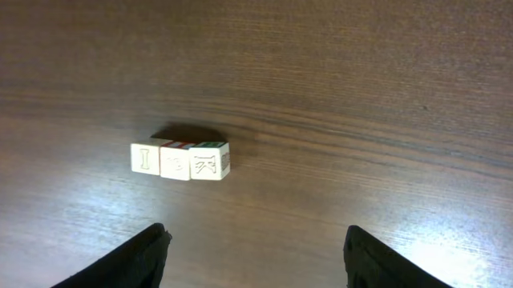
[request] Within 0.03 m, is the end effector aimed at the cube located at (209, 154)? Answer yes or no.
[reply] no
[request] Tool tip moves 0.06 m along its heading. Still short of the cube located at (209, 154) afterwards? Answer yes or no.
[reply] yes
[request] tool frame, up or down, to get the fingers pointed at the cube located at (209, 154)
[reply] down
